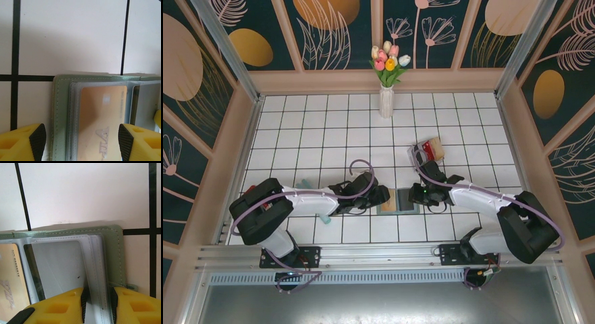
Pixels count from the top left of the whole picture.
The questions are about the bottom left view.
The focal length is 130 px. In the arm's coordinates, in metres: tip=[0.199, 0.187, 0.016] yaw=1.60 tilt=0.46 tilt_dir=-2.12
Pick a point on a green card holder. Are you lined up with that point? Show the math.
Green card holder: at (114, 250)
Where the gripper would land: (99, 293)
Gap right in the picture ≈ 0.008 m
Gap up in the picture ≈ 0.032 m
Picture right, in the arm's axes = (cos(yaw), sin(yaw)) = (cos(1.60), sin(1.60)) = (-0.029, 1.000)
Picture up, in the arm's axes = (-sin(yaw), cos(yaw)) = (-1.000, -0.029)
Move = gap right × picture right + gap up × picture up = 0.008 × (-0.029, 1.000) + 0.032 × (-1.000, -0.029) = (-0.032, 0.007) m
Target = tip + move = (0.199, 0.187) + (-0.032, 0.007) = (0.167, 0.194) m
Distance to move = √((-0.032)² + 0.007²) = 0.033 m
Lined up (within 0.02 m)? 0.033 ≥ 0.02, so no
